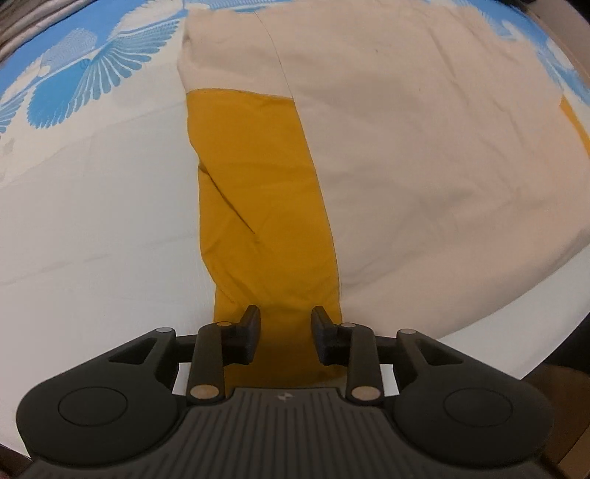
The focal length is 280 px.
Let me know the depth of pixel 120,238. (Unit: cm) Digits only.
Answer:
20.3
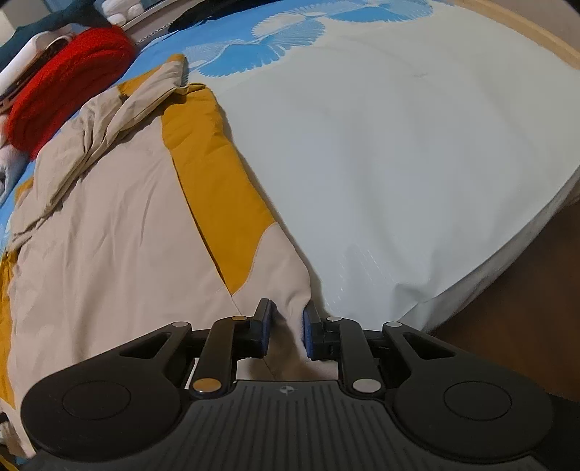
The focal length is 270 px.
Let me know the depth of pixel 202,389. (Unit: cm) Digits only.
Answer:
5.5
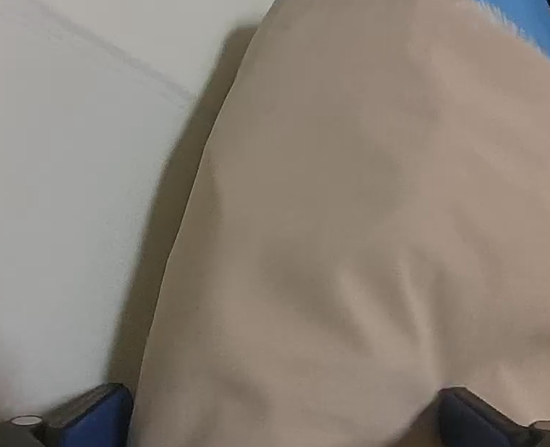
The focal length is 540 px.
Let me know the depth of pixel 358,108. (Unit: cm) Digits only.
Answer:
15.7
